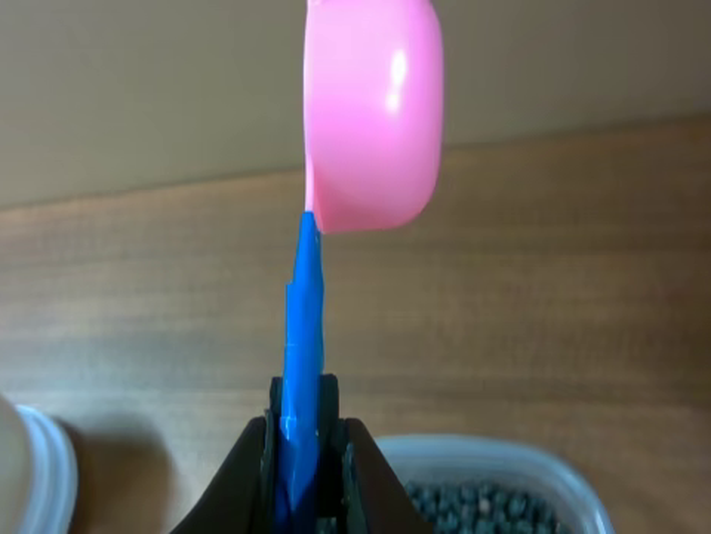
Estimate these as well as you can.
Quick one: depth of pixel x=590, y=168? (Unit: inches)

16.8in from the camera.

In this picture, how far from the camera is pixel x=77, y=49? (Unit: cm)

About 37.7cm from the camera.

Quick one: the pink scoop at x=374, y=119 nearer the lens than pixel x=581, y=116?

yes

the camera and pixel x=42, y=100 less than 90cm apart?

yes

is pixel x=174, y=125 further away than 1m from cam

no

